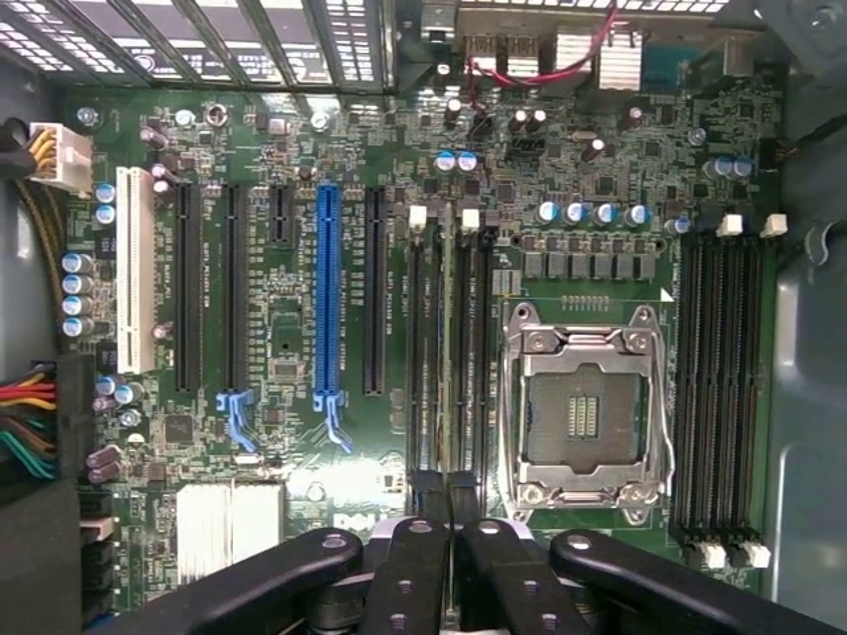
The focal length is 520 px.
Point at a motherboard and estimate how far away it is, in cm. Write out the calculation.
Pixel: (354, 296)
Endpoints: (77, 349), (771, 327)
Apparent size = √((771 - 77)² + (349 - 327)²) = 694 px
Physical size ≈ 31.8 cm
Depth = focal length · physical size / apparent size = 520 · 31.8 / 694 = 23.8 cm
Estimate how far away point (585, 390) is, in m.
0.238
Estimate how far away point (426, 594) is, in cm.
8.2
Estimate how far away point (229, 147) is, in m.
0.229
